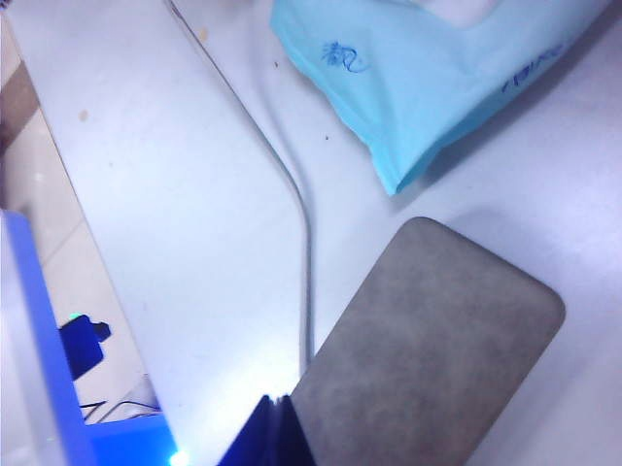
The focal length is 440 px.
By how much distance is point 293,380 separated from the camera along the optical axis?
0.708 feet

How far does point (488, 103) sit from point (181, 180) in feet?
0.60

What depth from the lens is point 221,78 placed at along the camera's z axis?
0.27m

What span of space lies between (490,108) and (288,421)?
0.451 ft

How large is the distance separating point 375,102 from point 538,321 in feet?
0.33

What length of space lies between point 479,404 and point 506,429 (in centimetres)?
3.1

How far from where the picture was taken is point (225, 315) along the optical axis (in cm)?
24.1

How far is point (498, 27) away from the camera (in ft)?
0.51

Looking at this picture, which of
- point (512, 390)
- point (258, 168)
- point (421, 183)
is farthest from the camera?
point (258, 168)

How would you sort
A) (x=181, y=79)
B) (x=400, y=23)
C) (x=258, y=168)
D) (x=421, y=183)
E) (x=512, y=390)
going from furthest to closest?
(x=181, y=79) → (x=258, y=168) → (x=421, y=183) → (x=400, y=23) → (x=512, y=390)

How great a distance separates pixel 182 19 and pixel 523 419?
0.29 m

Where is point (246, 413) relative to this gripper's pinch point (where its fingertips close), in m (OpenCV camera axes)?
(-0.027, 0.055, 0.130)

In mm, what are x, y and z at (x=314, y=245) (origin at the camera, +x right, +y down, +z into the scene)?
(-1, 7, 221)

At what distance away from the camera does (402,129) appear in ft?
0.57

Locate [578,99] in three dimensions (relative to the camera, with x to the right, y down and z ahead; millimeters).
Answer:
(102, -52, 173)

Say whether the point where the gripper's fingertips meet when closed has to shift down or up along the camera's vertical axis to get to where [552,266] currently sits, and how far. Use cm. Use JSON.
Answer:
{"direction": "up", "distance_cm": 2.4}

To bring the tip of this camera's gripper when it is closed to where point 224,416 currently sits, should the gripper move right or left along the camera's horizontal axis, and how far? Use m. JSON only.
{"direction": "left", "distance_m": 0.039}

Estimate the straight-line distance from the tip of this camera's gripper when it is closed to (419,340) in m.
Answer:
0.08

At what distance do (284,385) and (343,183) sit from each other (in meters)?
0.10

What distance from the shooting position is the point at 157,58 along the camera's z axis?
11.79 inches

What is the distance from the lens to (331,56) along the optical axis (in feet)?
0.62

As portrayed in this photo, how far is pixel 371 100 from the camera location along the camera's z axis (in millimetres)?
182

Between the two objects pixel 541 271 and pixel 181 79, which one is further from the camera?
pixel 181 79

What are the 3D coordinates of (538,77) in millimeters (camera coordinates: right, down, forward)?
(91, -63, 181)

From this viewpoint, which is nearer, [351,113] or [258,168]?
[351,113]

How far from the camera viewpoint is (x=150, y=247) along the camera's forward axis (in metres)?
0.28

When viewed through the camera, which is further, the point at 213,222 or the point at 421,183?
the point at 213,222
